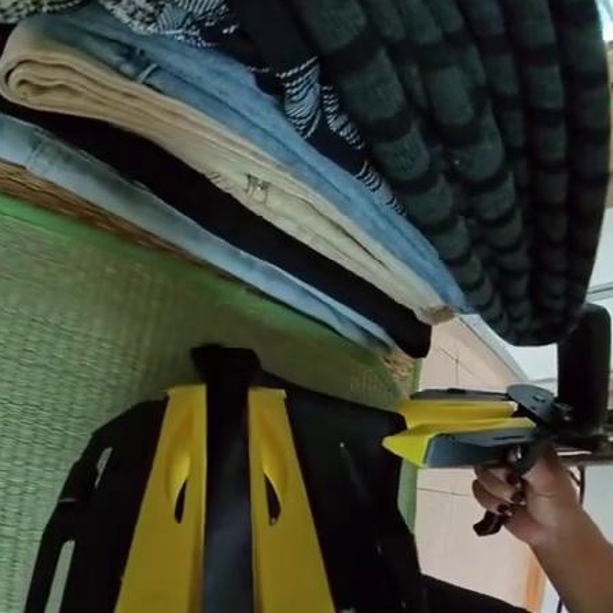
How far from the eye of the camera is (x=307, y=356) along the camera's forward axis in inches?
12.25

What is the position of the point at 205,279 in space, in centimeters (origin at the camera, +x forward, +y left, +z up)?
(26.0, 6.7, 2.0)

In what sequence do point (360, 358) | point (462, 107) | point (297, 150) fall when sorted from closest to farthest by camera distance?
point (462, 107)
point (297, 150)
point (360, 358)

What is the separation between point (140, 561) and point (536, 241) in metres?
0.247

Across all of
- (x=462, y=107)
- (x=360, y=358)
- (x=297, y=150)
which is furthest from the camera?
(x=360, y=358)

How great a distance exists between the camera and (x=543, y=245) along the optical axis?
21.4cm

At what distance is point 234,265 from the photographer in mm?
265

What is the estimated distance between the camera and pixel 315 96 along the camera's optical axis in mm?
146

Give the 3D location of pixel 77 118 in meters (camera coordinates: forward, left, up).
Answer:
(0.164, 0.105, 0.100)

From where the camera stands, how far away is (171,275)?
24.2 centimetres

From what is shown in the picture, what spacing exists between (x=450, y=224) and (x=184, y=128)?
0.435 feet

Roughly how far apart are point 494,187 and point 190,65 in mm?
140

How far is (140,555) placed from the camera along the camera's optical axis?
0.193 ft

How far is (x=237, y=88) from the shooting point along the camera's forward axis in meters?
0.155

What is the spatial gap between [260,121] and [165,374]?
15.0 cm

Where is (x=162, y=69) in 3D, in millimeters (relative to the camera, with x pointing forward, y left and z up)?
(145, 54, 103)

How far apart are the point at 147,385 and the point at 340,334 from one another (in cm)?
18.3

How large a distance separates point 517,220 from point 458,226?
0.036m

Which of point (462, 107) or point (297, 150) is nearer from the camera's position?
point (462, 107)

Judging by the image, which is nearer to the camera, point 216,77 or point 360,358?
point 216,77

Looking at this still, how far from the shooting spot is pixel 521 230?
0.677ft

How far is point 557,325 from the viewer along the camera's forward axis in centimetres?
27.8

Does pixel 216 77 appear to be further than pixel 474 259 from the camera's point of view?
No
